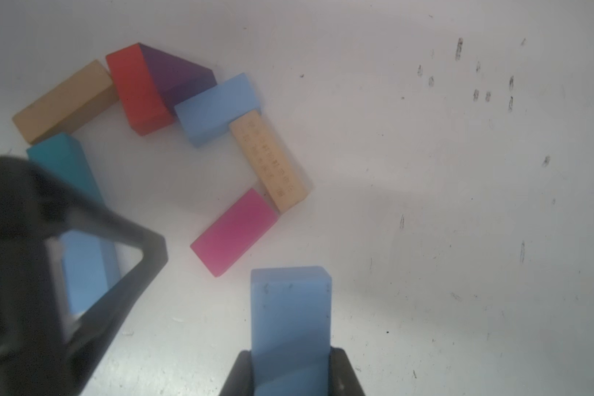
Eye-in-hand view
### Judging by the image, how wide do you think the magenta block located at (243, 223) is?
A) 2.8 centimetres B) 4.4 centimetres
A

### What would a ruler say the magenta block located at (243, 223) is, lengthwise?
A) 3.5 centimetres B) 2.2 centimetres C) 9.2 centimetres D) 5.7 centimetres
D

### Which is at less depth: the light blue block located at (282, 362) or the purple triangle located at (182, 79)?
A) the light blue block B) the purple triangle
A

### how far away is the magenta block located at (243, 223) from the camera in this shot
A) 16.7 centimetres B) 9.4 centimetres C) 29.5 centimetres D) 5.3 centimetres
A

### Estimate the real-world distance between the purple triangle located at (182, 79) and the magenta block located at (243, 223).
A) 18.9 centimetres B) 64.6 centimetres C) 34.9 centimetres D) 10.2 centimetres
D

